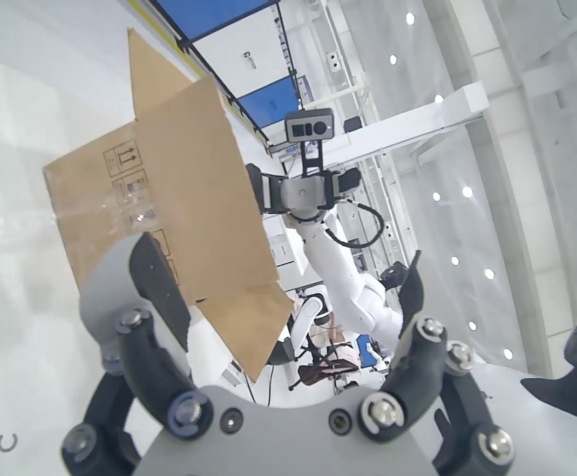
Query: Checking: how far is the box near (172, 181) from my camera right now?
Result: 298 millimeters.
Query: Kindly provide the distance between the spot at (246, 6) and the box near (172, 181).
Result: 3259 millimeters.
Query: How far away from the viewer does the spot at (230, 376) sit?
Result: 1703 millimeters.
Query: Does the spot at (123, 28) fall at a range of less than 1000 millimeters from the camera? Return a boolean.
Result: False
